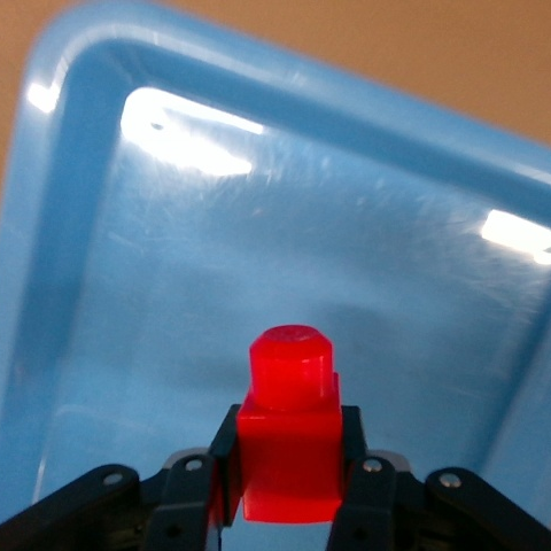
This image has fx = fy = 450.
<question>i wonder if the small bright red plastic block is wider than 2 cm
True or false?</question>
<answer>True</answer>
<question>How far into the scene is the blue tray, counting from the camera? Use cm.</question>
<answer>19.6 cm</answer>
<question>Length of the small bright red plastic block (longest side)? Use cm.</question>
<answer>6.0 cm</answer>
<question>depth of the small bright red plastic block
Use cm.</question>
<answer>13.0 cm</answer>
